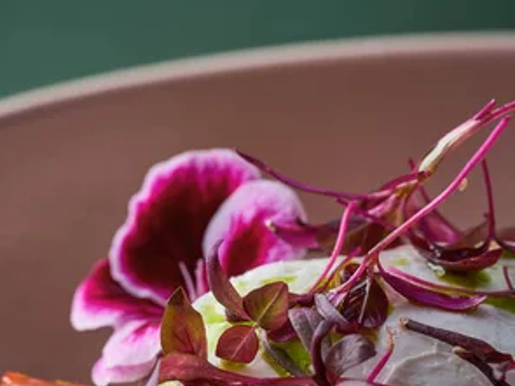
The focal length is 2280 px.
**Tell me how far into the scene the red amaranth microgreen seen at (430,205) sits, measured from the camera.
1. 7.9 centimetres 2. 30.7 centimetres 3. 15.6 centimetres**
2.

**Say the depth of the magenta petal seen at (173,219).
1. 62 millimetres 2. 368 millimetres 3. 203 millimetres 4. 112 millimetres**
2.

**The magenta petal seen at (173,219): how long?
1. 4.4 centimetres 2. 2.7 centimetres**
2.

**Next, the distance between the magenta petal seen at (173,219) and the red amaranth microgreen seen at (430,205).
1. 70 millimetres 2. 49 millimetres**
1.

